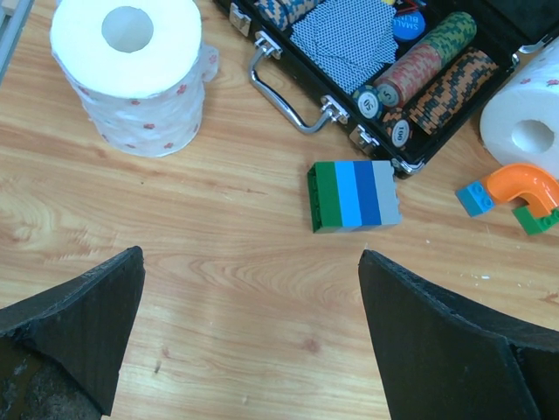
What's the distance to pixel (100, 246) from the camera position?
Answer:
Roughly 335 mm from the viewpoint.
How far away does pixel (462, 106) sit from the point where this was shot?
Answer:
Its depth is about 413 mm.
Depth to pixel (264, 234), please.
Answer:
367 mm from the camera.
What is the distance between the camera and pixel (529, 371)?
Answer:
The camera is 62 mm from pixel (529, 371).
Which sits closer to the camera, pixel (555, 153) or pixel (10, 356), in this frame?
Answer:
That's pixel (10, 356).
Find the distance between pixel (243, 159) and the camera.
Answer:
Its depth is about 383 mm.
